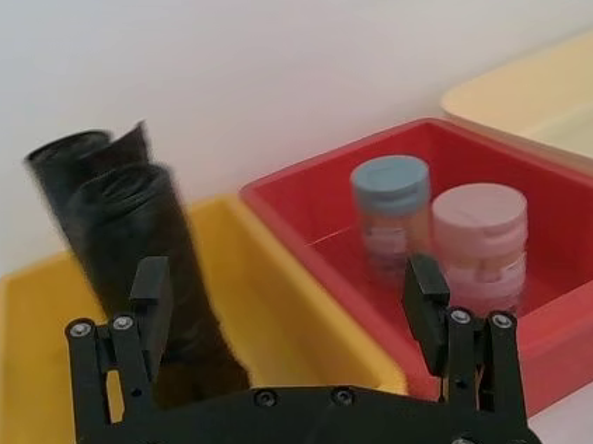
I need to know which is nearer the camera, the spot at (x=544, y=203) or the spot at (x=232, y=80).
The spot at (x=544, y=203).
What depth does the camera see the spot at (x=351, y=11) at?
431 millimeters.
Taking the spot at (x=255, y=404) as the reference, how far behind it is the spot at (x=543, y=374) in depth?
126 millimeters.
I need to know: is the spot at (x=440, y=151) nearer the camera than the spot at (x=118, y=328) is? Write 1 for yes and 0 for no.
0
